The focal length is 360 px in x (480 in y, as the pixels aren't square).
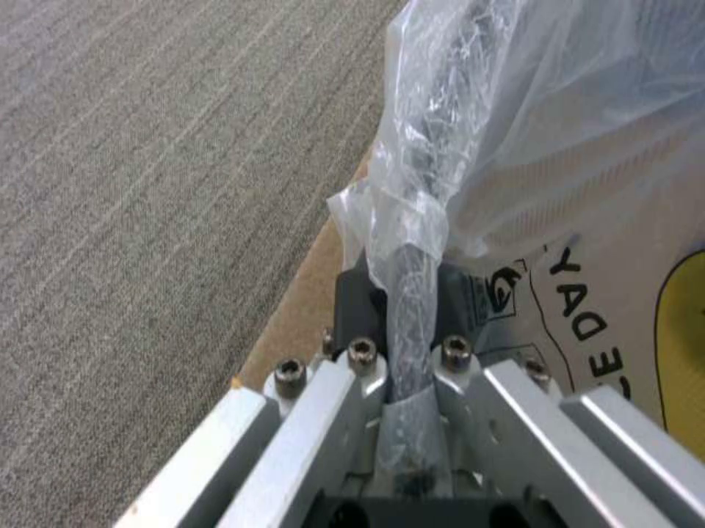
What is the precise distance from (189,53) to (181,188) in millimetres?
242

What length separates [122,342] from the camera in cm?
42.5

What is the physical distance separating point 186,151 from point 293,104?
0.180 meters

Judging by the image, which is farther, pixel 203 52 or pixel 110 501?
pixel 203 52

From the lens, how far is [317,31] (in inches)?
27.02

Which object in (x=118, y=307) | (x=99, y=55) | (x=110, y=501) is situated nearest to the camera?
(x=110, y=501)

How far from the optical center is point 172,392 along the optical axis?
1.324 feet

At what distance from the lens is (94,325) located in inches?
17.02

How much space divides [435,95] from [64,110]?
690 millimetres

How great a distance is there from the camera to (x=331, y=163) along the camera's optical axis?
21.71 inches

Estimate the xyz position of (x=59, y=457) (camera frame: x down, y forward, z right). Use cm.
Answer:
(15.1, 37.2, -30.8)

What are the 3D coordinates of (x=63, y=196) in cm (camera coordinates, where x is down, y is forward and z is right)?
(-7.4, 50.6, -41.4)

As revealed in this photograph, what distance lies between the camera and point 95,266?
46.4cm

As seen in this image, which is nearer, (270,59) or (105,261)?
(105,261)

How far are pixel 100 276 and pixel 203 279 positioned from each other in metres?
0.133

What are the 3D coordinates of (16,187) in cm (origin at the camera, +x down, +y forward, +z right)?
(-8.4, 50.6, -48.1)

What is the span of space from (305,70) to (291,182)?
7.88 inches

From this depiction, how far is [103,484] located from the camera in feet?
1.191

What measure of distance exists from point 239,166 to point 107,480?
340 millimetres

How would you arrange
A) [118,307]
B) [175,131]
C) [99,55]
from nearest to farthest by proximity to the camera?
[118,307] < [175,131] < [99,55]

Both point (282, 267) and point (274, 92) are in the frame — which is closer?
point (282, 267)

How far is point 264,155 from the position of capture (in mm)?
555

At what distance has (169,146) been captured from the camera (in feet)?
1.817
